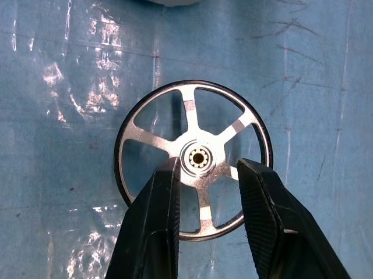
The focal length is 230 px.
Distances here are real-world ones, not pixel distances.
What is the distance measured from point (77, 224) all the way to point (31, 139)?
0.047 m

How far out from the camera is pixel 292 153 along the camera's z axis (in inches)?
6.87

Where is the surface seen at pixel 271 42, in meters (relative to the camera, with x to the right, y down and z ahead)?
(0.064, -0.071, 0.166)

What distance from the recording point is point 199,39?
143 mm

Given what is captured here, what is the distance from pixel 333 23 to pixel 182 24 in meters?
0.141

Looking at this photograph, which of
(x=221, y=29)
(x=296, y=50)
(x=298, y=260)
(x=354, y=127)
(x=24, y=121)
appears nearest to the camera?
(x=298, y=260)

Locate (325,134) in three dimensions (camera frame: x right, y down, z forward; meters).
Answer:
(0.118, -0.004, 0.190)

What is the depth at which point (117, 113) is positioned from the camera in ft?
0.404

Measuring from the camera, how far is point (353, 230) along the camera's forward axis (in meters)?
0.207

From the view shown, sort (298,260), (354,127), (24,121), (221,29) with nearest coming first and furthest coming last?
1. (298,260)
2. (24,121)
3. (221,29)
4. (354,127)

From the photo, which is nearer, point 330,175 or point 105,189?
point 105,189

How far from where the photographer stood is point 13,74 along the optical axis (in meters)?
0.106

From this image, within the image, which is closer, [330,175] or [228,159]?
[228,159]

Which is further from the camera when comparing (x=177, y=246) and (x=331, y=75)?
(x=331, y=75)

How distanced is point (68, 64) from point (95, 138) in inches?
1.53

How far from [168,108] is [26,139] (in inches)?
2.83

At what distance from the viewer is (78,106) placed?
116 mm

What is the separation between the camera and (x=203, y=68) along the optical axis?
14.3 centimetres

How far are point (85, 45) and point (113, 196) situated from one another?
0.080m

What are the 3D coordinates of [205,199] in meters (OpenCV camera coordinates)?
(0.010, 0.028, 0.108)

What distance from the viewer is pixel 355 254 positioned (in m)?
0.208

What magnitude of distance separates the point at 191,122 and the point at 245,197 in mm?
40

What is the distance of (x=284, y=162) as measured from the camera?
0.562ft
